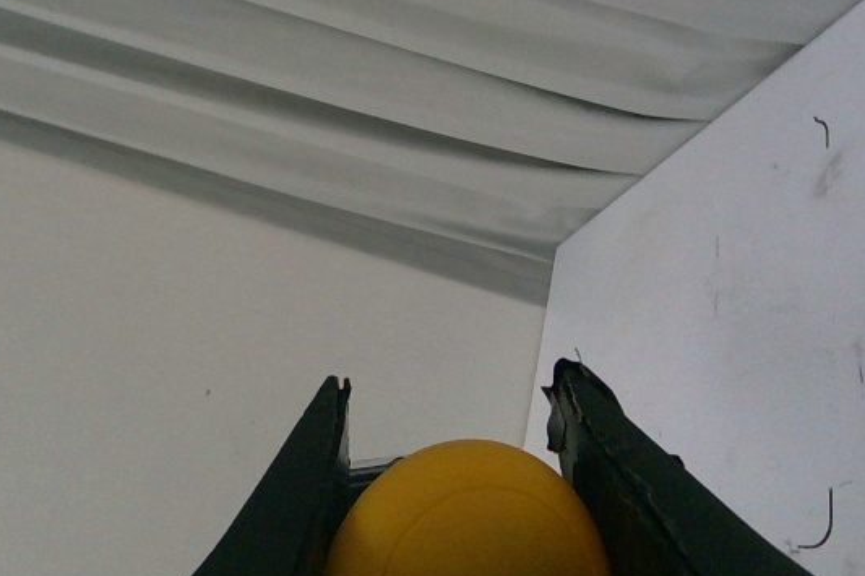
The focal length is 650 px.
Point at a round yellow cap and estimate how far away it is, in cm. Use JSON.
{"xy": [469, 541], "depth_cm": 7.3}
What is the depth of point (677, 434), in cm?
54.0
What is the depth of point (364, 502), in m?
0.079
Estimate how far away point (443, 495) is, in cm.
7.6
